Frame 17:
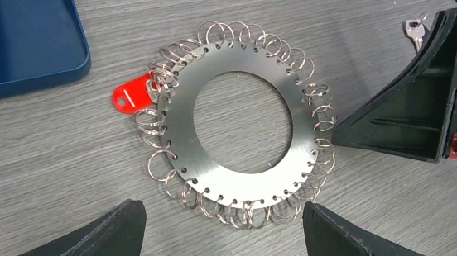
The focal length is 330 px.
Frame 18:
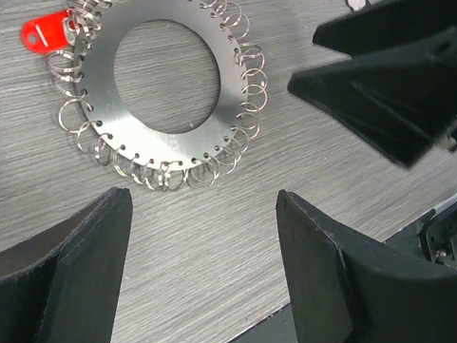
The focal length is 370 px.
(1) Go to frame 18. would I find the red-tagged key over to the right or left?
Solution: Left
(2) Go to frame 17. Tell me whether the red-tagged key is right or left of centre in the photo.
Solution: Left
